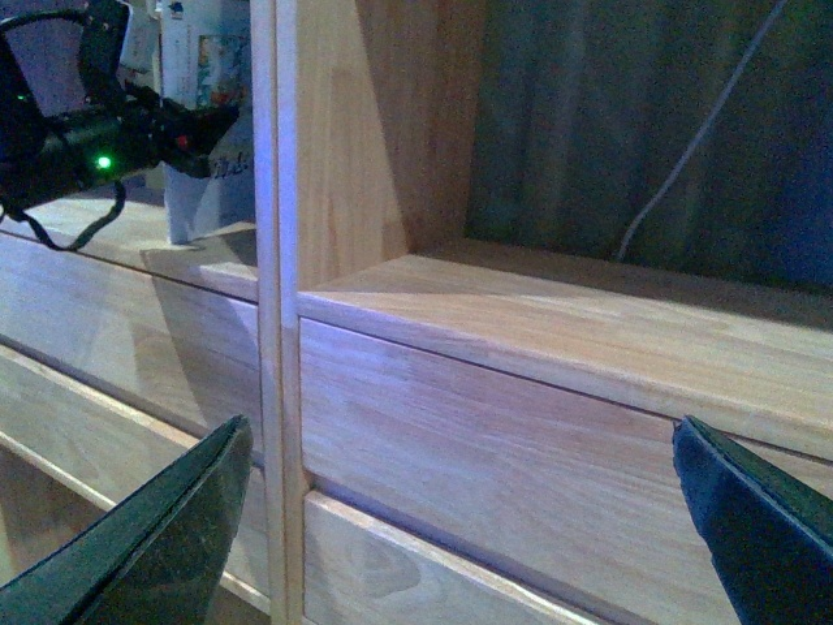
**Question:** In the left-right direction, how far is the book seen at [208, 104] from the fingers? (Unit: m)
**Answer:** left: 0.179

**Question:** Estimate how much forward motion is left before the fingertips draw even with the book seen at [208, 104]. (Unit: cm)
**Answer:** 37.5

